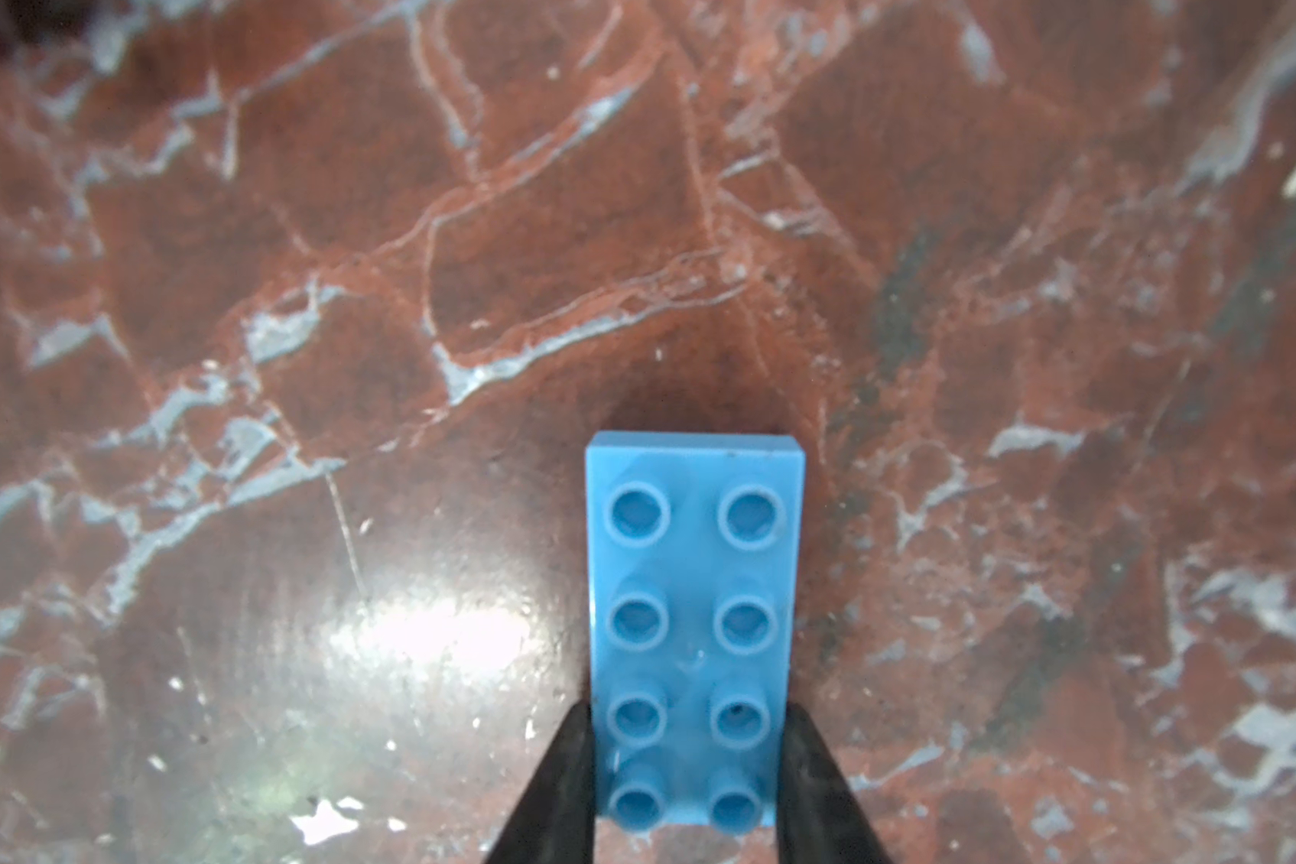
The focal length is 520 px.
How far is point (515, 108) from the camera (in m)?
0.073
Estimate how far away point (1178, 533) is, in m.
0.087
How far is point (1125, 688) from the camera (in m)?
0.094
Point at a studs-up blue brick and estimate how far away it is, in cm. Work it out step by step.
Pixel: (691, 500)
Edges: (686, 823), (696, 434)
Size in the image = √((696 - 686)² + (823 - 434)²) = 389 px
Actual size ≈ 6.2 cm
Distance = focal length · actual size / size in the image = 520 · 6.2 / 389 = 8.3 cm
